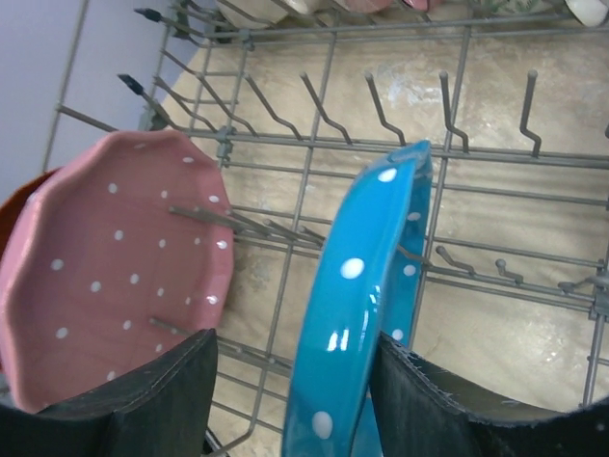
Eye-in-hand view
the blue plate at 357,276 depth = 5.1 inches
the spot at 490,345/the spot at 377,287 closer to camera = the spot at 377,287
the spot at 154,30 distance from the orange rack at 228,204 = not in this picture
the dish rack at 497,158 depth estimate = 12.0 inches
